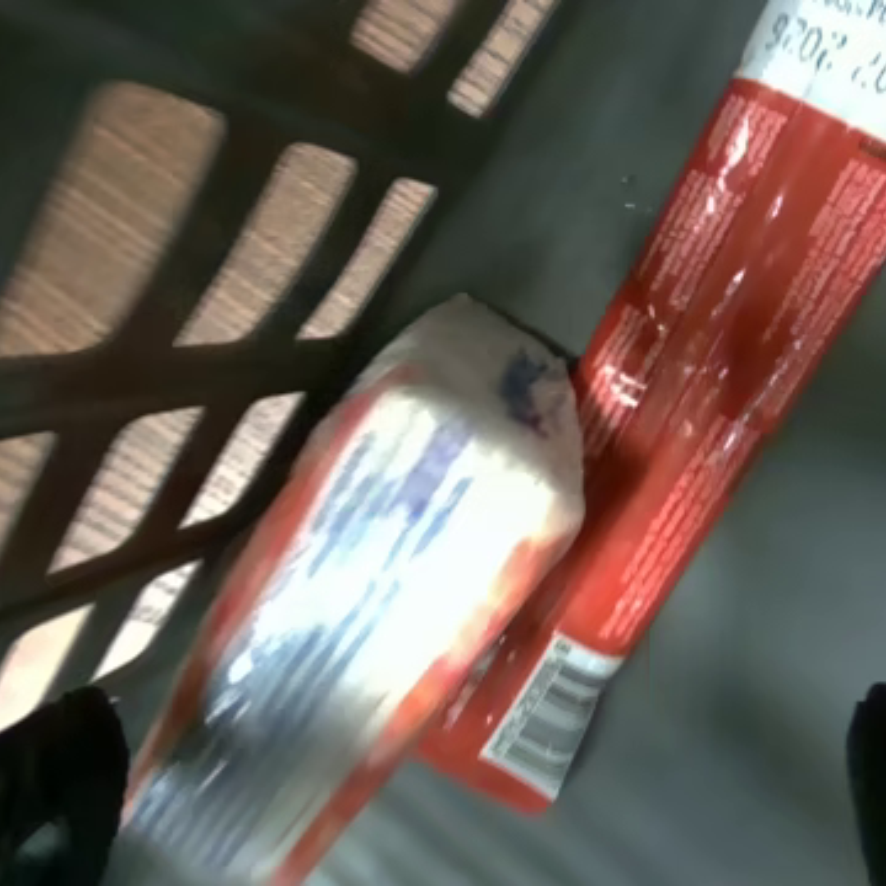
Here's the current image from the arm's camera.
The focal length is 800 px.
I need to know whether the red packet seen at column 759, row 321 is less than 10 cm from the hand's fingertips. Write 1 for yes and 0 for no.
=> 1
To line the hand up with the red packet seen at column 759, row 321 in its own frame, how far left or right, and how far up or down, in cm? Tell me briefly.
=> It's 4 cm right and 4 cm up.
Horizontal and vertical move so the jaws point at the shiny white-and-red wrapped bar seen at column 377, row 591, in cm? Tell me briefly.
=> Slide 1 cm left and 2 cm up.
